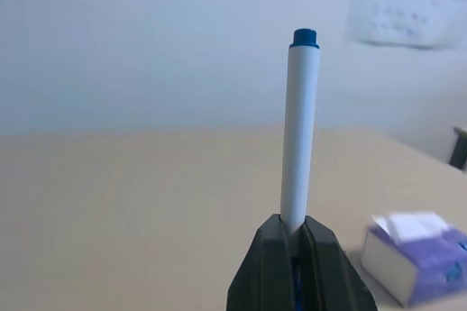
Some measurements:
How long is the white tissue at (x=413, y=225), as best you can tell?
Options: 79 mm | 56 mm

79 mm

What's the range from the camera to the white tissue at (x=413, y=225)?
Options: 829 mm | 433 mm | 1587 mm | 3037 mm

433 mm

